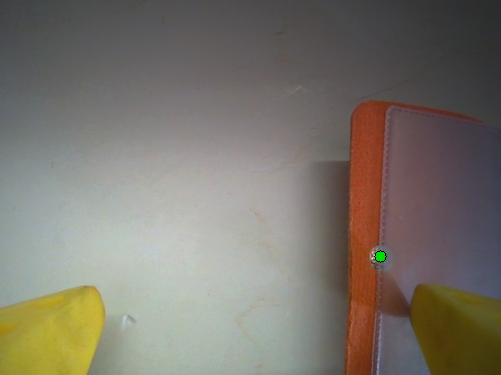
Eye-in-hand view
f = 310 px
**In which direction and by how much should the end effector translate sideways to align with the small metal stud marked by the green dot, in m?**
right 0.040

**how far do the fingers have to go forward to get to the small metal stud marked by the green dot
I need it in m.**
0.009

